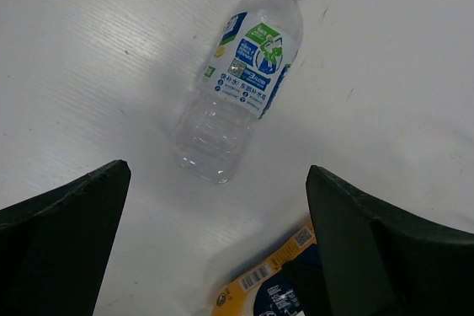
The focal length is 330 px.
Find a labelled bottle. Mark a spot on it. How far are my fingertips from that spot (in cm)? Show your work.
Where the fingertips would meet: pixel (216, 169), depth ≈ 14.9 cm
Labelled bottle: pixel (249, 65), depth ≈ 26.3 cm
Forward = object depth - fingertip depth = 26.3 - 14.9 = 11.4 cm
Right of the fingertips ≈ 2.2 cm
Down from the fingertips ≈ -7.0 cm
Distance = sqrt(forward^2 + right^2 + down^2) = sqrt(11.4^2 + 2.2^2 + (-7.0)^2) = 13.6 cm
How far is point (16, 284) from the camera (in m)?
0.072
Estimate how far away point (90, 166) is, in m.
0.317
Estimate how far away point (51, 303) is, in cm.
8.7
